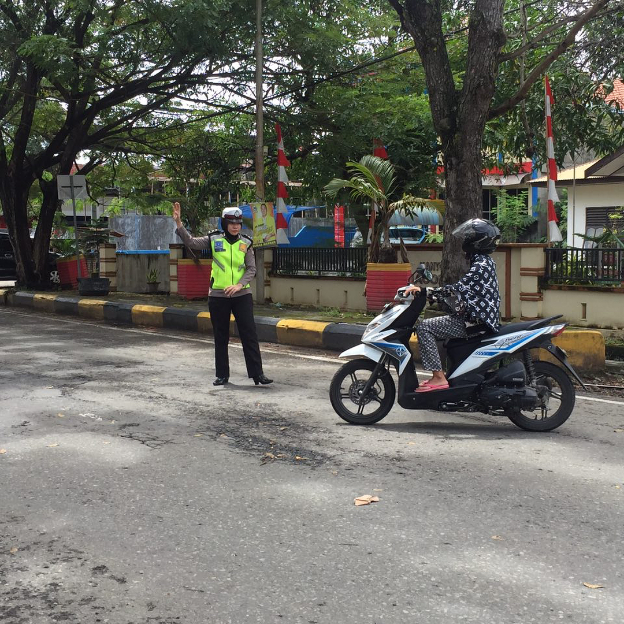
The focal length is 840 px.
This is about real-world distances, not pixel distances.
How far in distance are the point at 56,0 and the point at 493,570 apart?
629 inches

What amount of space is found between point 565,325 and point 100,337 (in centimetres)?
829

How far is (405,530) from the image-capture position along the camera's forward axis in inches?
167

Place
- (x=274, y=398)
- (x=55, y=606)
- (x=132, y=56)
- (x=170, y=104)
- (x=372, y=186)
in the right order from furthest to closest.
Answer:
(x=170, y=104)
(x=132, y=56)
(x=372, y=186)
(x=274, y=398)
(x=55, y=606)

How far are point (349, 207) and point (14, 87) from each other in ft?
27.7

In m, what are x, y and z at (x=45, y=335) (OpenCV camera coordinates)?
(-4.23, 0.37, 13.33)

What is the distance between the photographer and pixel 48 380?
8773mm

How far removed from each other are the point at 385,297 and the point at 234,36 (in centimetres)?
660

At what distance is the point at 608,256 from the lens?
11672mm

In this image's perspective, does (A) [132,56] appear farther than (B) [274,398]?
Yes

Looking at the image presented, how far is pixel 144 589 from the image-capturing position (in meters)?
3.54

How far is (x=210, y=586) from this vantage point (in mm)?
3566

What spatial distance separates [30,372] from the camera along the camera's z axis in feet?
30.4

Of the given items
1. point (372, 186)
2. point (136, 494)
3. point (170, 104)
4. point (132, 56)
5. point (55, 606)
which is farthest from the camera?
point (170, 104)

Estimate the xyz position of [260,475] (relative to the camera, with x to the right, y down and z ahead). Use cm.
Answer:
(-32, 102, 523)

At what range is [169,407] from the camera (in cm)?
739

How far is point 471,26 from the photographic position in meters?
10.4

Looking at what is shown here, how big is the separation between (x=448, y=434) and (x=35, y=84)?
15990mm

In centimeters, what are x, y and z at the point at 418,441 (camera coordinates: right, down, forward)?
(78, 95, 619)

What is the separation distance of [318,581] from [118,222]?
96.8 ft

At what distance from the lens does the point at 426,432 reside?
6508mm

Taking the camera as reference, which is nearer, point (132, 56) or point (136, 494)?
point (136, 494)

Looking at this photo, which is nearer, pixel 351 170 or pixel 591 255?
pixel 591 255
